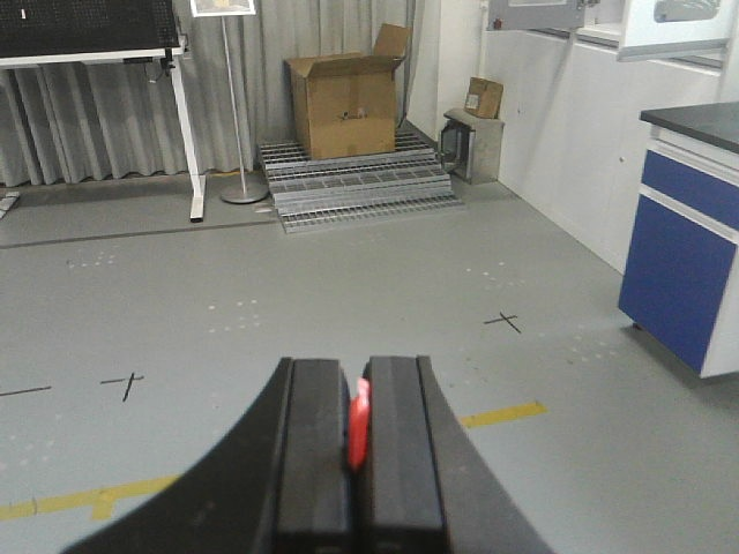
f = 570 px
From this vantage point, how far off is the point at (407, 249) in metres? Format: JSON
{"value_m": 2.51}
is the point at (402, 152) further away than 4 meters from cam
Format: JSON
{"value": false}
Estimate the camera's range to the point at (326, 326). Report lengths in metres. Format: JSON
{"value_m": 1.99}
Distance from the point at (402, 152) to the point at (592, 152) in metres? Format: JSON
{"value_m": 1.04}
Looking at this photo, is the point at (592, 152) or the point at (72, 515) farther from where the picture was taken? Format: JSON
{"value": "point at (592, 152)"}
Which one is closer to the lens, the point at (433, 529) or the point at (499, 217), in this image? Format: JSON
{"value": "point at (433, 529)"}
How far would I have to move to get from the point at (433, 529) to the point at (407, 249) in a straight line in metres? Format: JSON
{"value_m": 2.45}
